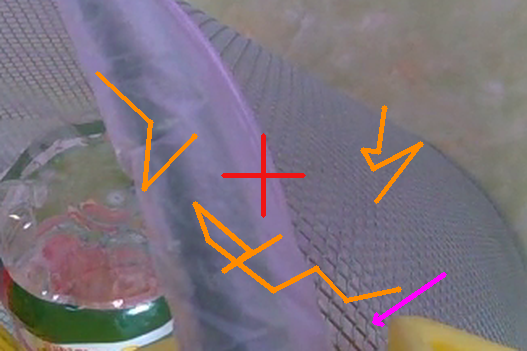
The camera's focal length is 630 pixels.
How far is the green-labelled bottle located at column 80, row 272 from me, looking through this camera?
~14.0cm
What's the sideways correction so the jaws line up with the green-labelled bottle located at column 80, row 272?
Left: 5.1cm
